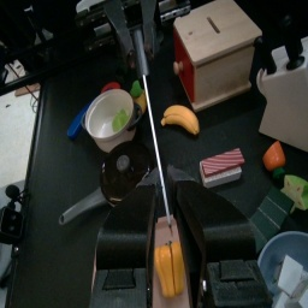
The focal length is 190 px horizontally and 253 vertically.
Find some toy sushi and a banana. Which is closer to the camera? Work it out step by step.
Toy sushi: at (220, 163), depth ≈ 34.3 cm
Banana: at (182, 117), depth ≈ 41.4 cm
Compare the depths: 34.3 < 41.4
Closer: toy sushi
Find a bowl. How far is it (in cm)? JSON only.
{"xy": [114, 118], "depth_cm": 44.8}
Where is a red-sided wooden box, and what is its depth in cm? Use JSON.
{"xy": [218, 54], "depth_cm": 36.5}
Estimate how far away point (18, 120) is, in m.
1.745
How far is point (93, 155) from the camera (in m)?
0.447
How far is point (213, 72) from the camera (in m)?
0.396
